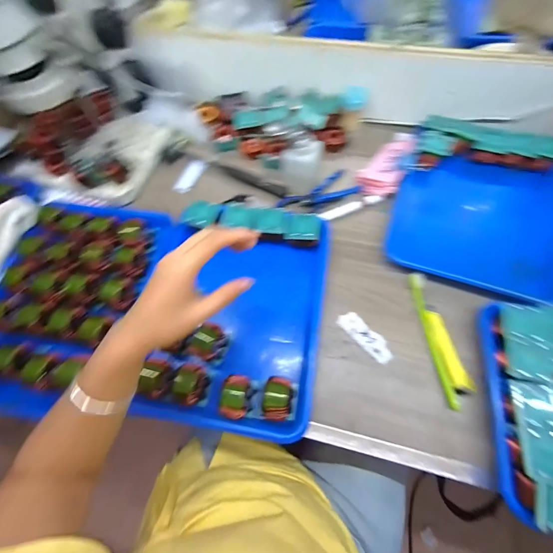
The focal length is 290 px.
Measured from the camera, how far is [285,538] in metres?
0.266

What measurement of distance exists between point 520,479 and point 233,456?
14.24 inches

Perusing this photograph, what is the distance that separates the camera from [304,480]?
1.369 feet

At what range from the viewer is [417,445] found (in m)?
0.353

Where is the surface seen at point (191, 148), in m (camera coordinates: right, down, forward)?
(-0.176, -0.264, 0.600)

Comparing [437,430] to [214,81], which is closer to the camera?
[437,430]

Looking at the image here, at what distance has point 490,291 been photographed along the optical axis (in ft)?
1.433

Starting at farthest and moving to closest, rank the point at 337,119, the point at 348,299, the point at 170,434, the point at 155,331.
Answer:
the point at 337,119 → the point at 170,434 → the point at 348,299 → the point at 155,331

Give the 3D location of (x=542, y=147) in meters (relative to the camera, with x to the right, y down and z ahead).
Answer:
(0.438, -0.212, 0.476)

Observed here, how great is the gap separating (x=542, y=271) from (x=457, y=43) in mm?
542

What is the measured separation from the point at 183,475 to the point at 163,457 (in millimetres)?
85

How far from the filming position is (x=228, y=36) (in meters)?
0.585

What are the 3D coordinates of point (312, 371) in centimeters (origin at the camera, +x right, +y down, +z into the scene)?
(4.8, 12.4, 38.1)

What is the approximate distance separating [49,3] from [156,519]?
643 millimetres

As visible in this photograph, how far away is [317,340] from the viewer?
1.293 feet

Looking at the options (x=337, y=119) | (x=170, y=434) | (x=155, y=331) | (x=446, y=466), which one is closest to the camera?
(x=155, y=331)

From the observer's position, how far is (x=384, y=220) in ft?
1.632

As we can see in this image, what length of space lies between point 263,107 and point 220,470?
2.101 feet

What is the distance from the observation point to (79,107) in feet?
1.808

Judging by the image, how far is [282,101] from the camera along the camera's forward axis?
573mm

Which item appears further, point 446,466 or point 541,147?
point 541,147

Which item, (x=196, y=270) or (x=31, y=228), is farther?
(x=31, y=228)

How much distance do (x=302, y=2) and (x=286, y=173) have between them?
634mm
